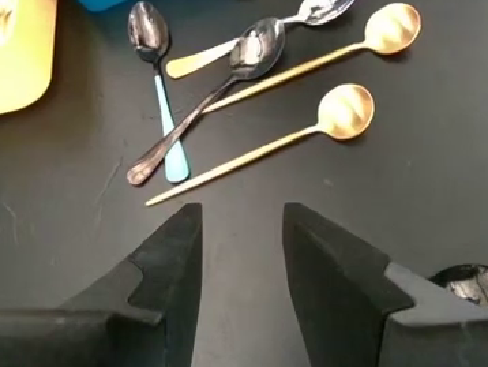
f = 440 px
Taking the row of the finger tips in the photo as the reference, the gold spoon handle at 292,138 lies above it.
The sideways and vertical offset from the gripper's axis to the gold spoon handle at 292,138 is 2 inches to the right and 2 inches down.
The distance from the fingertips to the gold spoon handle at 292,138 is 9 inches.
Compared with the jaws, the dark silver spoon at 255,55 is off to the right.
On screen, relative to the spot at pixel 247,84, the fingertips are lower.
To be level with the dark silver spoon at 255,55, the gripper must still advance 10 inches.
